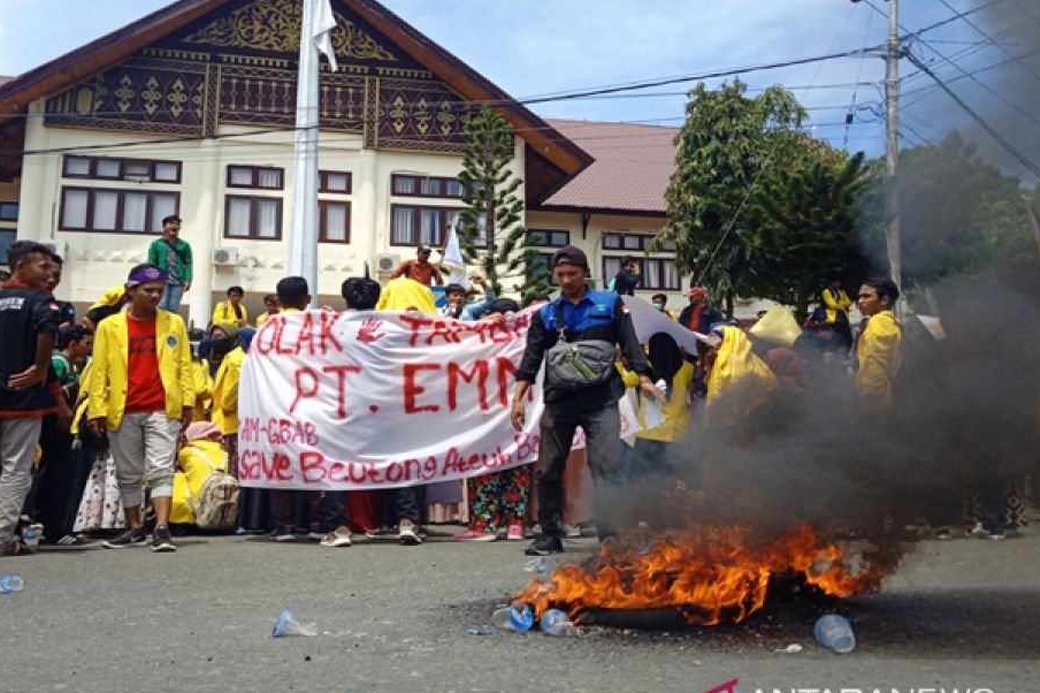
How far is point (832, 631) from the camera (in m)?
3.920
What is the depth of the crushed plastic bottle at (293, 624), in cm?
432.0
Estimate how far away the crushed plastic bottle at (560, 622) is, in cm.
433.2
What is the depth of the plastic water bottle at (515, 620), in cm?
440.6
